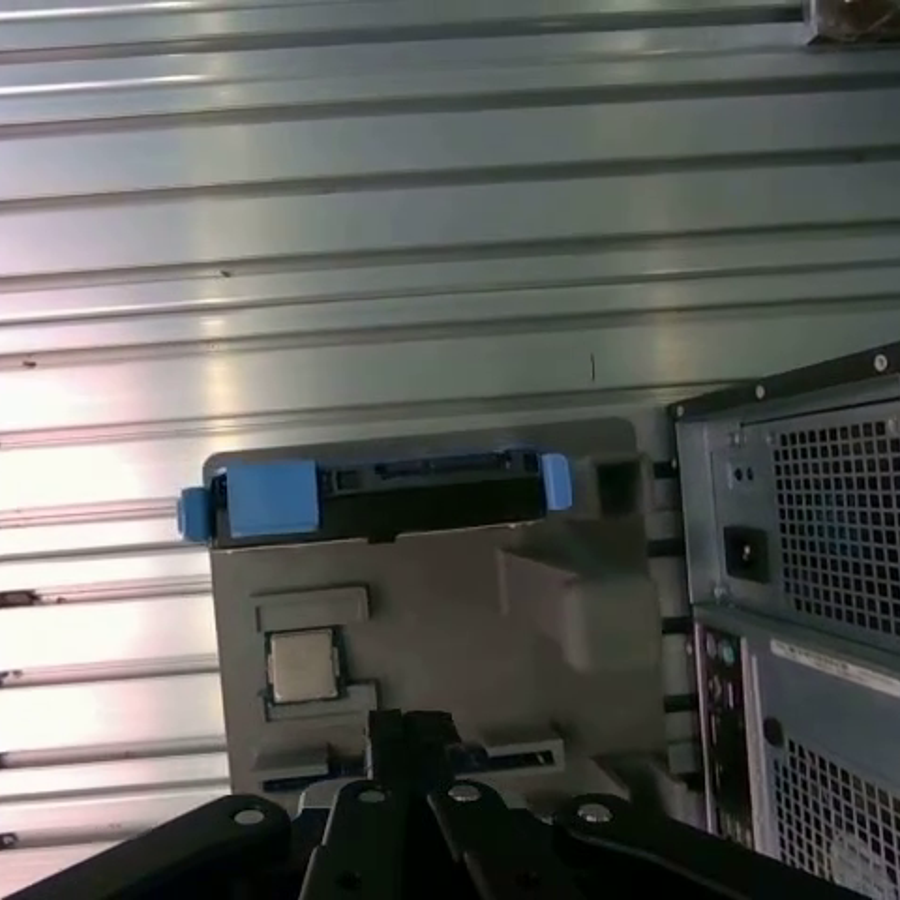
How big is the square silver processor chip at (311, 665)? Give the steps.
True size ~ 3.3 cm
Endpoints: (268, 669), (337, 663)
Apparent size = sqrt((337 - 268)**2 + (669 - 663)**2) = 69 px
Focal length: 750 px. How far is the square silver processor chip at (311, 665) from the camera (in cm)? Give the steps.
Distance = focal length * true size / apparent size = 750 * 3.3 / 69 = 35.9 cm
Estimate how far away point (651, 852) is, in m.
0.104
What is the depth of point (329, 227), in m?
0.382
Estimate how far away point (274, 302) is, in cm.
38.2
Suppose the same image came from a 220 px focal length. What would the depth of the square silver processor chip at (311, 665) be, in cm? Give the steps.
Distance = focal length * true size / apparent size = 220 * 3.3 / 69 = 10.5 cm
